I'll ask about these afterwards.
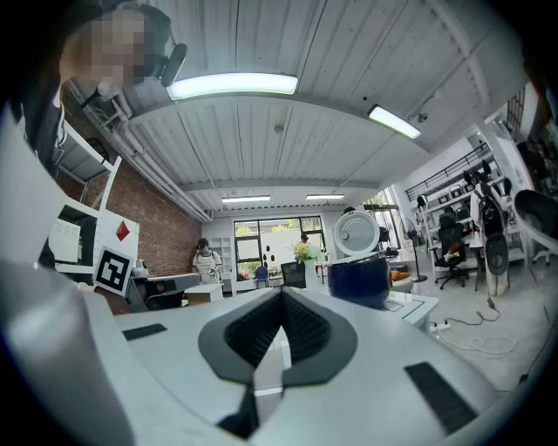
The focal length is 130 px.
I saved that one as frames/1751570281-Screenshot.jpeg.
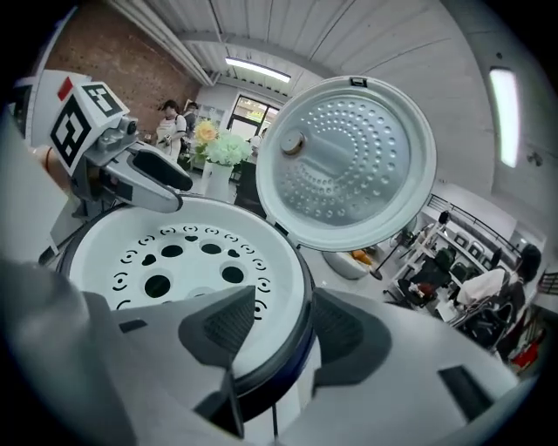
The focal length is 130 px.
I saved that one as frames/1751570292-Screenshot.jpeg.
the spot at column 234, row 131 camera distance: 329 centimeters
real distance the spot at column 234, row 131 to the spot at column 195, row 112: 122 centimeters
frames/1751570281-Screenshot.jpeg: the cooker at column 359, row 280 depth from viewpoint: 45 centimeters
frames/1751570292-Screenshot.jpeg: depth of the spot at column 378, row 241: 12 centimeters
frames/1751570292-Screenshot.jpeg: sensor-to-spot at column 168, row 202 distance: 12 centimeters
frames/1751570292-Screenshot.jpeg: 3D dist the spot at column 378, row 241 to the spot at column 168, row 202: 24 centimeters
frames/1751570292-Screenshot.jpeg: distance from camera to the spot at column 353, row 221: 15 centimeters
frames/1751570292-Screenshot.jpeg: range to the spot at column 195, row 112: 246 centimeters
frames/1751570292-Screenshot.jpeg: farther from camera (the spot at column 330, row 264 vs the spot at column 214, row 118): the spot at column 214, row 118
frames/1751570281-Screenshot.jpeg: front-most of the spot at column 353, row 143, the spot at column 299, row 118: the spot at column 299, row 118
